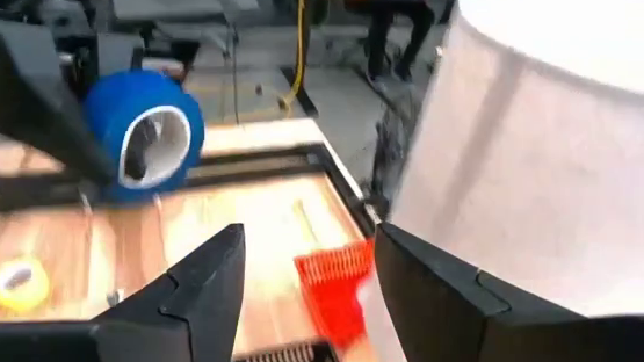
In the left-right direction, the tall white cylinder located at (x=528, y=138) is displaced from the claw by 0.084 m right.
